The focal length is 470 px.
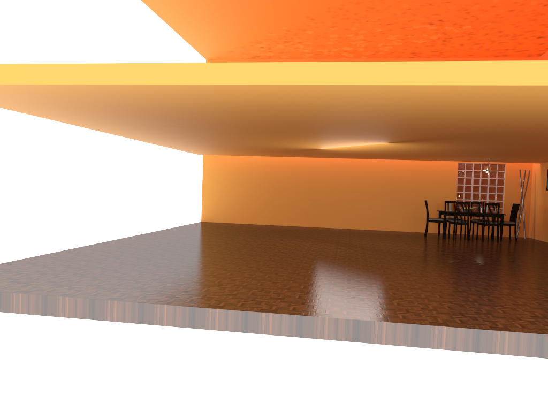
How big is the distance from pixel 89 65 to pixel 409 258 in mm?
5011

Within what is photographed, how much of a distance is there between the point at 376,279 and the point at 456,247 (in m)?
3.99

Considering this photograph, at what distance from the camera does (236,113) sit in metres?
4.99

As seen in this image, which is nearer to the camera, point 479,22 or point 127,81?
point 127,81

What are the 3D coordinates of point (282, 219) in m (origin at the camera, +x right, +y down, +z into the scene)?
(0.22, 0.36, 12.05)

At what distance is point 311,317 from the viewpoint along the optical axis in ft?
11.6

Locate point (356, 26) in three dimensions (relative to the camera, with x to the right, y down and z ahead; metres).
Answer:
(1.63, -3.53, 9.37)

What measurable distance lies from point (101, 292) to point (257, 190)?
8.23 m

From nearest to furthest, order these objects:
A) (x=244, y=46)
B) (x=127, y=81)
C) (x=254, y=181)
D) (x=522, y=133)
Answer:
(x=127, y=81), (x=522, y=133), (x=244, y=46), (x=254, y=181)

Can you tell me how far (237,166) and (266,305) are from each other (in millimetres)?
8621

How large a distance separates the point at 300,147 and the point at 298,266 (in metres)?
3.55

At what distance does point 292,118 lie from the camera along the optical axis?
17.0 ft

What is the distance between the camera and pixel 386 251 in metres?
7.54

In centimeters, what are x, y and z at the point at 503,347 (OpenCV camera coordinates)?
(161, 100, 334)

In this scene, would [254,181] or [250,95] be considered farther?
[254,181]

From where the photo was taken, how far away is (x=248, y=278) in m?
4.96

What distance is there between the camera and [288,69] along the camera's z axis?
3.52 meters

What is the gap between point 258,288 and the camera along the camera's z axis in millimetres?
4469

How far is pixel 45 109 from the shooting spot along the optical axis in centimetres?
521

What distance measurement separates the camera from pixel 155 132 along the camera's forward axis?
282 inches

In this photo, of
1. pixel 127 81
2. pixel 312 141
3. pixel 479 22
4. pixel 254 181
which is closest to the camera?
pixel 127 81

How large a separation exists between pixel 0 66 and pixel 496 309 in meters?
4.57
